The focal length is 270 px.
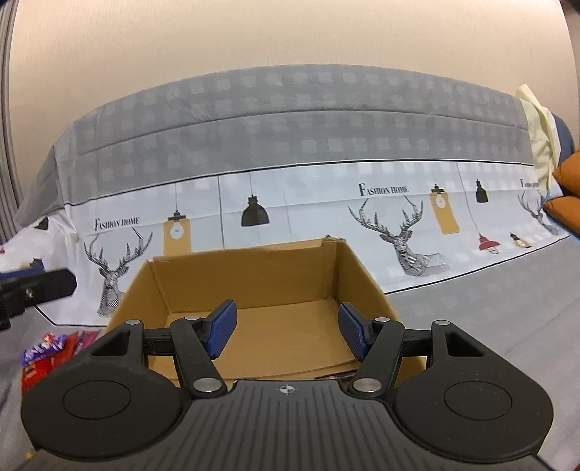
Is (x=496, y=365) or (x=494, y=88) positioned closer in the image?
(x=496, y=365)

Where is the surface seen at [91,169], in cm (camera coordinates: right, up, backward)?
(-49.8, 18.5, -53.6)

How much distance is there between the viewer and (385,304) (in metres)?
0.245

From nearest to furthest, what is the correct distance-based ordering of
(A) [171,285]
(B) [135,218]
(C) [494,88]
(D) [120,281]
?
(A) [171,285] < (D) [120,281] < (B) [135,218] < (C) [494,88]

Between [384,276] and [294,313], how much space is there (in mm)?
215

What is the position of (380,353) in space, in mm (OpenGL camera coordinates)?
(27, -32, -71)

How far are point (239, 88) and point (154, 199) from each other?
0.320 metres

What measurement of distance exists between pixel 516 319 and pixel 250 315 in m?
0.459

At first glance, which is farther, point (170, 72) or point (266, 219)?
point (170, 72)

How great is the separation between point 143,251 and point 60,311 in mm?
247

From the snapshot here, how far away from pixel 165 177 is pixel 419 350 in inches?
23.95

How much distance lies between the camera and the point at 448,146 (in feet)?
2.024

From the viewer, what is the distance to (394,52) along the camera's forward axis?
2.118 ft

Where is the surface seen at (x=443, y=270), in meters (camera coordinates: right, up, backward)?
(0.325, -0.058, -0.501)

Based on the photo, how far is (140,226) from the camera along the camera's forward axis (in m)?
0.537

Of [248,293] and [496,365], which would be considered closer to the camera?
[496,365]

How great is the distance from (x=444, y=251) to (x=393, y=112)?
14.22 inches

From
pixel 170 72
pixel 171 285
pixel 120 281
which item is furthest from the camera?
pixel 170 72

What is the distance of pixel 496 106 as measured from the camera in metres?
0.606

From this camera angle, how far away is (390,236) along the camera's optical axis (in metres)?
0.565

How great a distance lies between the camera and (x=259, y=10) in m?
0.575

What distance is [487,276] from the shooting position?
45.9 cm

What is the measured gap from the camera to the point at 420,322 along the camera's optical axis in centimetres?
38.5
